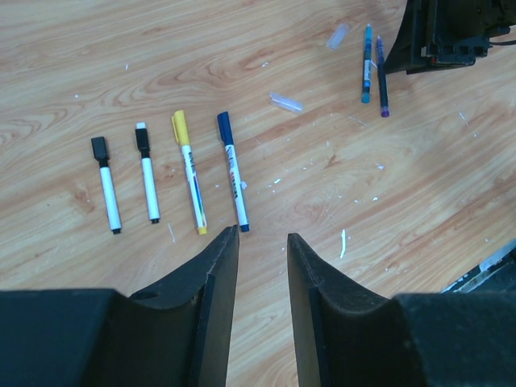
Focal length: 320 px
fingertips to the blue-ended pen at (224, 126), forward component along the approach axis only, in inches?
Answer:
8.3 in
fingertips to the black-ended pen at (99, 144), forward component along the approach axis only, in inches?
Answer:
6.5 in
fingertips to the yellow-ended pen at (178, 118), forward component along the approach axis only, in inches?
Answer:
8.2 in
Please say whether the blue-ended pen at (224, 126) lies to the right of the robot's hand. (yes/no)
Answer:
no
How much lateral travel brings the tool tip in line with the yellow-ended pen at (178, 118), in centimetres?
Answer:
left 9.8 cm
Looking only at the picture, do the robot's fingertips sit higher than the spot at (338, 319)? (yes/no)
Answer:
yes
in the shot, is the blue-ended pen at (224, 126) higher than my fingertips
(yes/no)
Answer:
yes
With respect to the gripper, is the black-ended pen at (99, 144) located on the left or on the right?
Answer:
left
